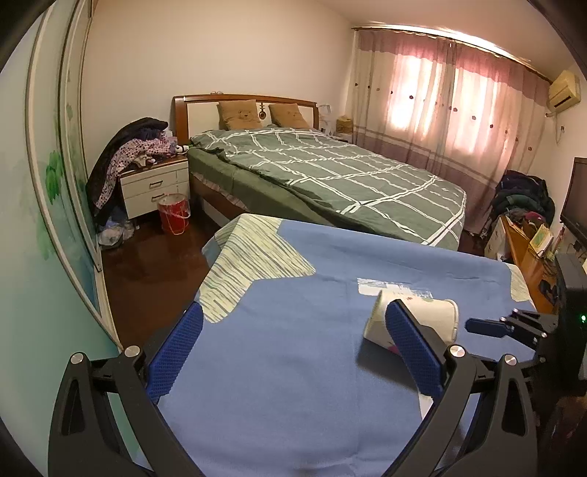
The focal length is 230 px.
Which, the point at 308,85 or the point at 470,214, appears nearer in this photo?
the point at 470,214

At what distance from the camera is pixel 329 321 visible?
9.04 inches

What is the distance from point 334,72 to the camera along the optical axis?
261.0cm

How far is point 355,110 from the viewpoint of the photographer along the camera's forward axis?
2950 mm

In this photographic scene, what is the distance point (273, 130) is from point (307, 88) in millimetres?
1140

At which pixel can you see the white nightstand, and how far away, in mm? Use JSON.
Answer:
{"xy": [154, 186], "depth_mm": 1477}

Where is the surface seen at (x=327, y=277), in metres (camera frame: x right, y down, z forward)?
(0.047, 0.046, 0.285)

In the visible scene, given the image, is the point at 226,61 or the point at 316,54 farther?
the point at 316,54

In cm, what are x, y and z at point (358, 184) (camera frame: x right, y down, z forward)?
(38.2, -32.8, 122.2)

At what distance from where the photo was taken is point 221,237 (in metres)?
0.366

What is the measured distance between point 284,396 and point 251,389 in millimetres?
28

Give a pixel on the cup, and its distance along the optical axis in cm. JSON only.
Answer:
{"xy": [429, 312], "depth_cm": 18.2}

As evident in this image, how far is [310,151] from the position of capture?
1801mm

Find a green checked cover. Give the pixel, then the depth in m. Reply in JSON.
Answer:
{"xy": [330, 176], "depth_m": 1.267}

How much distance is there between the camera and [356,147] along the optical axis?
2423mm

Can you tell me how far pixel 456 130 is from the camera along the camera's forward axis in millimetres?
2031

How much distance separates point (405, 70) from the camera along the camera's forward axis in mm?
2151

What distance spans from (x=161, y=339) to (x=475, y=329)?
286 millimetres

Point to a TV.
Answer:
(577, 198)

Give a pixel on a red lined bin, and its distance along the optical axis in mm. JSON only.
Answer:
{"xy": [174, 218], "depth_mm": 1529}

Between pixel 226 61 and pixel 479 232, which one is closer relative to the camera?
pixel 226 61

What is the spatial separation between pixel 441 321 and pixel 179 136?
2179mm
